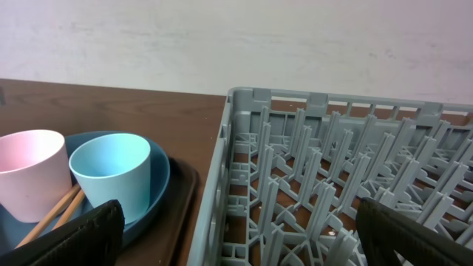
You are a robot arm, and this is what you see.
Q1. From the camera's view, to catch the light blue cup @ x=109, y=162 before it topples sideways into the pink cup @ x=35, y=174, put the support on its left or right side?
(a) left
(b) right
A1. (a) left

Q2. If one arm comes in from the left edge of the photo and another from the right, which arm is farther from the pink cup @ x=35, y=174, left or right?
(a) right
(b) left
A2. (a) right

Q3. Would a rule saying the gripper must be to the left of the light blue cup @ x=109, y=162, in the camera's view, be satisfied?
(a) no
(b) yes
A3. (a) no

